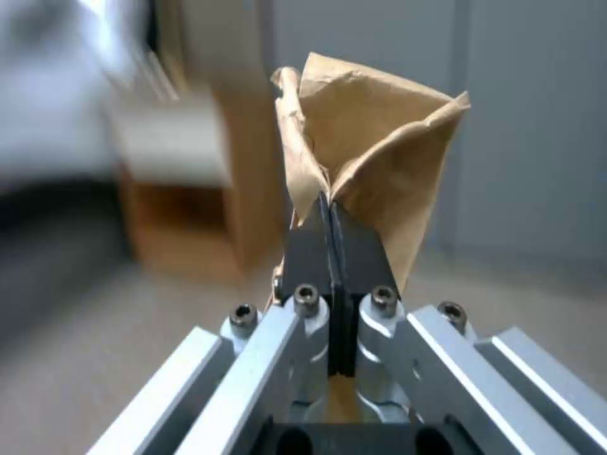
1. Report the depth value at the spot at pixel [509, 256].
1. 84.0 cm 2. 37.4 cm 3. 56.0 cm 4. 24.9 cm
1
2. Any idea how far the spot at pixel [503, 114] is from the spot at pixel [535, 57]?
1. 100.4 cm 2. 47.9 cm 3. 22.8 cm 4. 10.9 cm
4
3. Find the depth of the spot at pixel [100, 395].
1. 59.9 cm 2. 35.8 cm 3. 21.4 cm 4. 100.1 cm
1
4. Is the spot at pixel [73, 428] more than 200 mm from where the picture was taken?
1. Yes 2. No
1
